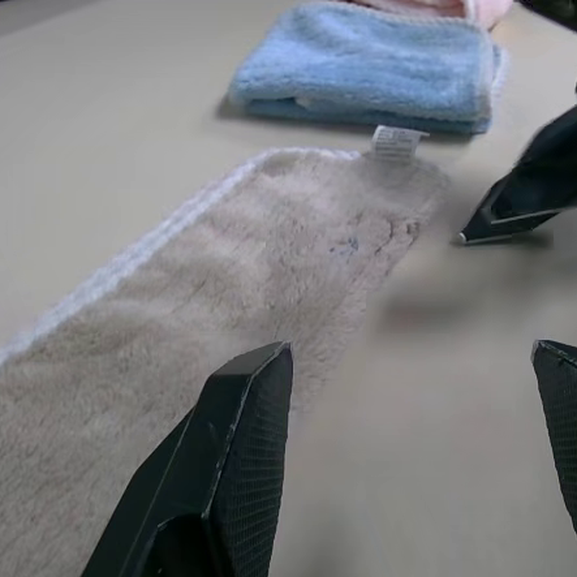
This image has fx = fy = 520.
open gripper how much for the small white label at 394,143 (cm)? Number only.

1.6

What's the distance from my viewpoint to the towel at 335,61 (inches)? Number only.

12.1

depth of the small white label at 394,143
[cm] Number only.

26.6

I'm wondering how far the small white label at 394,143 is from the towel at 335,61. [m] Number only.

0.083

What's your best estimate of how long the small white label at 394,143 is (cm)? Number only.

2.3

